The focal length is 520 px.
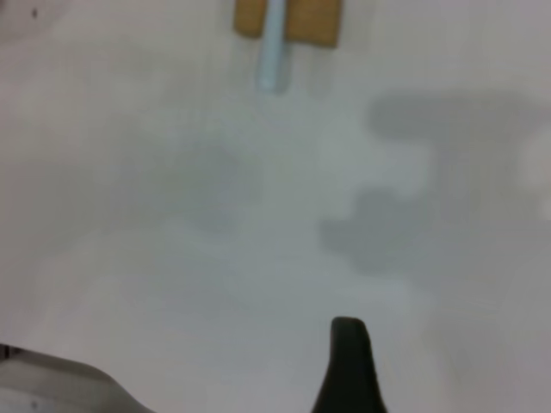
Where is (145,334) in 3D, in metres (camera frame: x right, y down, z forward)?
(-0.090, 0.088, 0.377)

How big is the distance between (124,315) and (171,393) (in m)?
0.066

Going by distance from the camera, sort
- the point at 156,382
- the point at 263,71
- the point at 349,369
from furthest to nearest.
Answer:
the point at 156,382, the point at 263,71, the point at 349,369

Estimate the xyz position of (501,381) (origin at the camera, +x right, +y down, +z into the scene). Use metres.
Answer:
(0.150, 0.111, 0.344)

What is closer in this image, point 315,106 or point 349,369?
point 349,369

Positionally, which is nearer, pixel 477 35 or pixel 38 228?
pixel 477 35

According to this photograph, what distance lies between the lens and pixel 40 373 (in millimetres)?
392

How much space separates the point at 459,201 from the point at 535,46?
0.346 feet

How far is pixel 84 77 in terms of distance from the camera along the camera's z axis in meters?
0.366

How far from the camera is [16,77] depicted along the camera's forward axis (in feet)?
1.226

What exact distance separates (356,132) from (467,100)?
71 mm

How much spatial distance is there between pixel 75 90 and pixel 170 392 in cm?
22.4

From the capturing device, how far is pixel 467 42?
1.085 feet

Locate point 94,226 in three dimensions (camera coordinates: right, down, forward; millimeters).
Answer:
(-126, 11, 374)

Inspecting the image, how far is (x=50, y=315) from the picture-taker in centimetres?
38.6

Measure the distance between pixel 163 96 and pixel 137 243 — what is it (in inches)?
4.11

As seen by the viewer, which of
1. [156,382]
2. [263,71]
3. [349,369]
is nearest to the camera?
[349,369]

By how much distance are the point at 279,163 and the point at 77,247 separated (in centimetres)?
15.8

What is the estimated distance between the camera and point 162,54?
358 millimetres

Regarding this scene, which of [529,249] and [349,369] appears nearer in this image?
[349,369]

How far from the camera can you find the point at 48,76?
1.214 ft

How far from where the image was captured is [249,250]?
36.0 cm

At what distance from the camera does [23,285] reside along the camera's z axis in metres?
0.387
